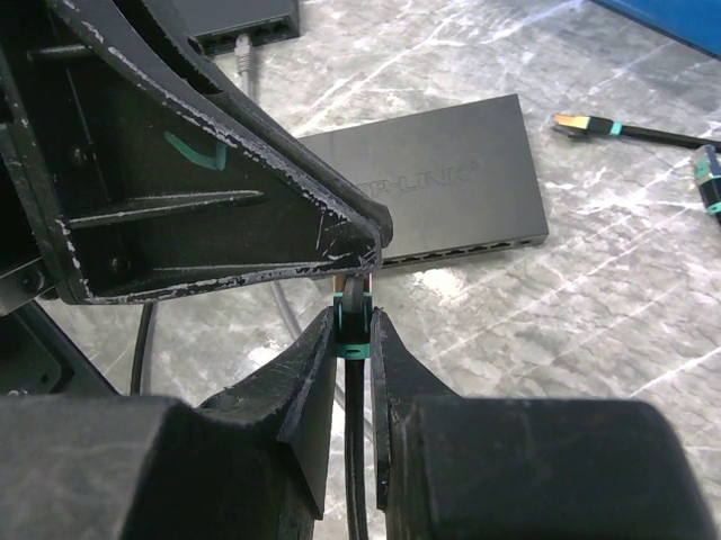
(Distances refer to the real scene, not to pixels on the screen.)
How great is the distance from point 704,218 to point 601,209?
0.200 ft

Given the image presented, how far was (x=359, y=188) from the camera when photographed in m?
0.30

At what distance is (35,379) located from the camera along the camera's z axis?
331mm

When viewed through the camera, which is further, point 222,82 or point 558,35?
point 558,35

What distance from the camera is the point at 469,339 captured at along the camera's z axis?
0.29 meters

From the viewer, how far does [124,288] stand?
4.87 inches

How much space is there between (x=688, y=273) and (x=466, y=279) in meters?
0.14

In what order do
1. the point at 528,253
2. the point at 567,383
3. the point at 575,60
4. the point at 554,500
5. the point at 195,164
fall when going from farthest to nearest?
the point at 575,60 → the point at 528,253 → the point at 567,383 → the point at 195,164 → the point at 554,500

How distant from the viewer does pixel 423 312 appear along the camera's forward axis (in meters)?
0.30

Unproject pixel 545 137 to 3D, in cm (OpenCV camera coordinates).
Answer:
(12.4, -9.1, 30.9)

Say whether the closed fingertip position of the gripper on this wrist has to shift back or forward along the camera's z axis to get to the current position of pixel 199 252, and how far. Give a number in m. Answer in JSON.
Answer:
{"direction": "back", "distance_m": 0.025}

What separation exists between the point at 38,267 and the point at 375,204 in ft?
0.31

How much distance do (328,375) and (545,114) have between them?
27.7cm

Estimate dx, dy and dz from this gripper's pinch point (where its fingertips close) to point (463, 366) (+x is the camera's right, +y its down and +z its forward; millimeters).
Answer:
(66, 45, 135)

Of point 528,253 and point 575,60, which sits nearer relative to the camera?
point 528,253

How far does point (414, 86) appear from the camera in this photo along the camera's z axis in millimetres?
338

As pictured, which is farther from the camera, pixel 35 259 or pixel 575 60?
pixel 575 60

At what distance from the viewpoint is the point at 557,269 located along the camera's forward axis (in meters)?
0.29

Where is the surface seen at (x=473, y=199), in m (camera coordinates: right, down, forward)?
(0.067, -0.043, 0.282)

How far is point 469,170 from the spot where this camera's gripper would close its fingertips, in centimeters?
17.5

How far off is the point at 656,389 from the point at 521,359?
0.256 ft

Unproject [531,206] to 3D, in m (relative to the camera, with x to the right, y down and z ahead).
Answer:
(0.100, -0.038, 0.275)

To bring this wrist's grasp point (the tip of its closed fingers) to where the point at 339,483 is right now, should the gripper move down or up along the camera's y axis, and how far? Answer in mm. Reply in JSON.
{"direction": "down", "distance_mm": 119}

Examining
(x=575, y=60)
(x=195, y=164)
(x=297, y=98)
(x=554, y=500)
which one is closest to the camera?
(x=554, y=500)

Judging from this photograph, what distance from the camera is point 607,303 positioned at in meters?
0.28

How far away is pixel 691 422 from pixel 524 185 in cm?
16.9

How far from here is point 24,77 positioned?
0.319ft
